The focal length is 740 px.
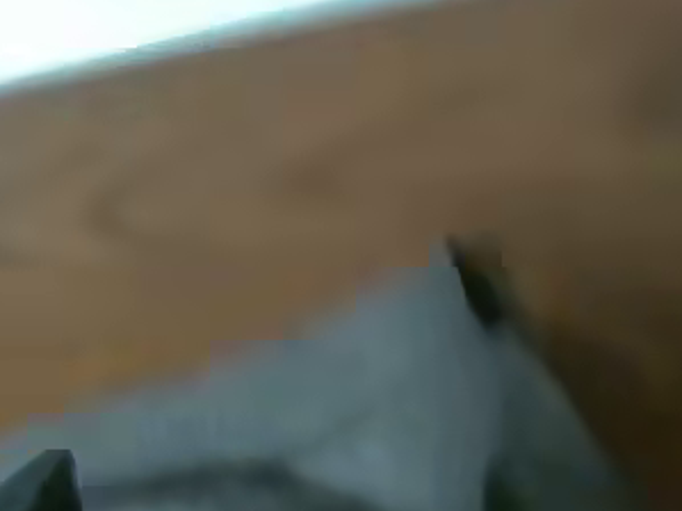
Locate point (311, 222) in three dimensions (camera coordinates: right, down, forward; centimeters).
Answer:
(-1.2, -1.3, 29.6)

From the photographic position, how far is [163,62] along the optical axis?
37.9 centimetres

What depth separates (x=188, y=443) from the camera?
0.266 meters

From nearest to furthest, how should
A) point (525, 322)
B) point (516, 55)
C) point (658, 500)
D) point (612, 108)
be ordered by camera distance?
point (658, 500) < point (525, 322) < point (612, 108) < point (516, 55)

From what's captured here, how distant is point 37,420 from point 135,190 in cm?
11.2

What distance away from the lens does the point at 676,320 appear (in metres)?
0.231

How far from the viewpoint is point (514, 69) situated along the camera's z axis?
0.298 metres

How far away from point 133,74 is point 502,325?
243 millimetres

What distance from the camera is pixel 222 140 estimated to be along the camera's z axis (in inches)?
13.24

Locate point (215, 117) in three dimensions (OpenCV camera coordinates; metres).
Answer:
(-0.060, -0.065, 0.344)

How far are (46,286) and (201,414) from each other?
4.39 inches

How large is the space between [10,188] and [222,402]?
0.189 m

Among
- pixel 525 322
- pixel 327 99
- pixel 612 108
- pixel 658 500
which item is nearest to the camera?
pixel 658 500

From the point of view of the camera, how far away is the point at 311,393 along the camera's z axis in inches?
10.20

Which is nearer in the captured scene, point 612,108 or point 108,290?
point 612,108

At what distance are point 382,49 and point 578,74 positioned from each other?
8.6cm

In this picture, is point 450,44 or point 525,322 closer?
point 525,322

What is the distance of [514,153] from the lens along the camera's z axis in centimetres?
28.0

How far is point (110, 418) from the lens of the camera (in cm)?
28.2

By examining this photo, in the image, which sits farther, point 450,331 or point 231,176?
point 231,176

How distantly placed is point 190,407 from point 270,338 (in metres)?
0.039

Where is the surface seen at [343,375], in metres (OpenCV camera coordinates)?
(0.000, 0.041, 0.259)

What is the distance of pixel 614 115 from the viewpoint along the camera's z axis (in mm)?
273
